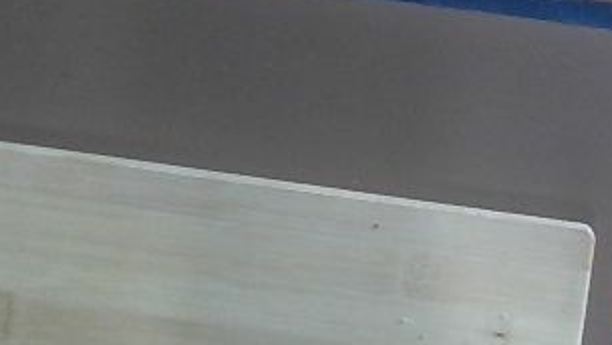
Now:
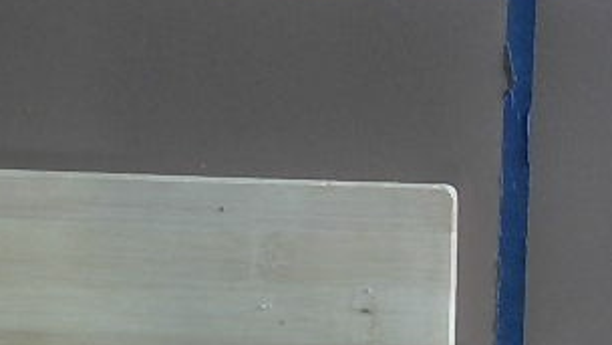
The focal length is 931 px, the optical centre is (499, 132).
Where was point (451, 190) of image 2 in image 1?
[590, 231]
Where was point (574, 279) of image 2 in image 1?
out of view
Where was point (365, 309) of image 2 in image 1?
[499, 333]
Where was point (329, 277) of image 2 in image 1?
[468, 300]
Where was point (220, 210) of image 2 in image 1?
[372, 227]
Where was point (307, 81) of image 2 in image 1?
[460, 112]
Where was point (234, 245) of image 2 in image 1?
[382, 260]
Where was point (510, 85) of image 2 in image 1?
out of view
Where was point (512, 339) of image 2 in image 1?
out of view
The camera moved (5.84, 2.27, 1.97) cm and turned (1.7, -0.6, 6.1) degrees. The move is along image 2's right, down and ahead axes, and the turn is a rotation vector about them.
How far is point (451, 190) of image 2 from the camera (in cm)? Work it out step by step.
In image 1: (590, 231)
Lens distortion: small
Corrected for the turn = (590, 231) rotated by (-1.7, 0.6, -6.1) degrees = (612, 248)
Parallax in x = 612 - 451 = 161 px
Pixels from centre = 612 - 499 = 113 px
Depth = (focal length * move right - pixels from centre * move ahead) / parallax = (931 * 5.84 - 113 * 1.97) / 161 = (5437.04 - 222.61) / 161 = 5214.43 / 161 = 32.4 cm
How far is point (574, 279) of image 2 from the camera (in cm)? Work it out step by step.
In image 1: out of view, so can't triangulate
Estimated depth ~ 33.4 cm
